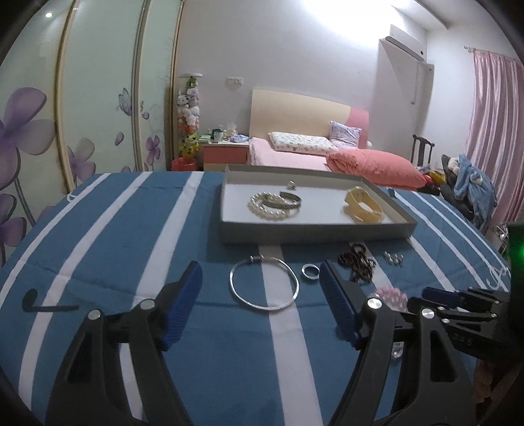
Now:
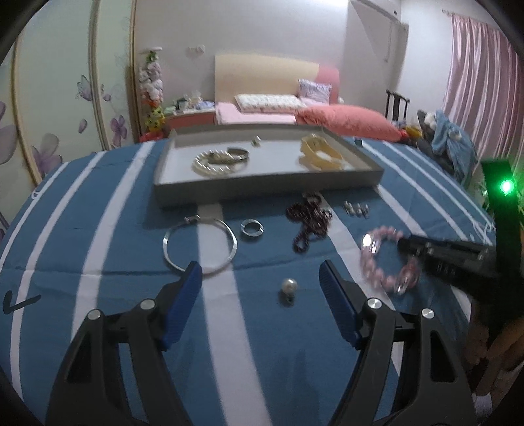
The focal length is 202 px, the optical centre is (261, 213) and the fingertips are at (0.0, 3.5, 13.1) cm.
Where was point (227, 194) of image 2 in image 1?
[285, 237]
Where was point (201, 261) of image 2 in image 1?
[267, 298]
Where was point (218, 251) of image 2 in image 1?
[282, 290]
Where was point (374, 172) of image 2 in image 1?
[408, 225]
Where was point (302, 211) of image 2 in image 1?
[352, 259]
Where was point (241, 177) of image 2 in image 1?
[299, 224]
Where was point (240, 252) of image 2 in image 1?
[302, 292]
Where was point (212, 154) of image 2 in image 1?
[266, 196]
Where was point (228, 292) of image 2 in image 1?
[293, 327]
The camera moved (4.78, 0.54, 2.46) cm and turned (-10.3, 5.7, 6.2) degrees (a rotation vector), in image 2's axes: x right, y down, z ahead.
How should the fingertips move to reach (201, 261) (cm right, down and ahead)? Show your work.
In image 1: (267, 298)
Lens distortion: too large to triangulate
Depth ~ 17.1 cm
Right of the camera ~ -5.3 cm
Down from the camera ~ 4.3 cm
Offset = (right, down, depth) - fingertips = (-5.3, 4.3, 17.1) - (0.0, 3.5, 13.1) = (-5.3, 0.8, 4.0) cm
Between the fingers? no
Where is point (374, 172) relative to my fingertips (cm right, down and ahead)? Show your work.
In image 1: (408, 225)
Lens distortion: too large to triangulate
Depth ~ 26.7 cm
Right of the camera ~ 17.1 cm
Down from the camera ~ -6.3 cm
Offset = (right, down, depth) - fingertips = (17.1, -6.3, 26.7) - (0.0, 3.5, 13.1) = (17.1, -9.8, 13.6) cm
Between the fingers? no
